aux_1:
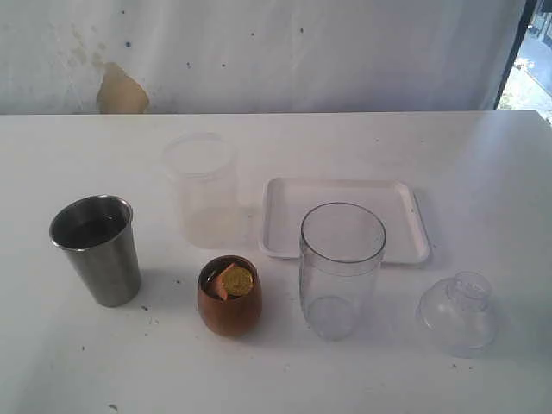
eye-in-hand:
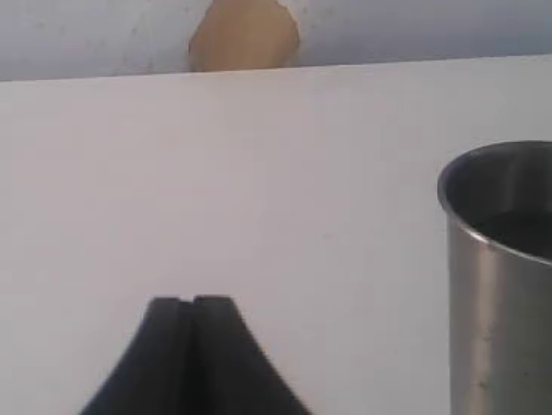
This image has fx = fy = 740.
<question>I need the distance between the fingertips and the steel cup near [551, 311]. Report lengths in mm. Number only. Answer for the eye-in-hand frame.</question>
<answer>183</answer>
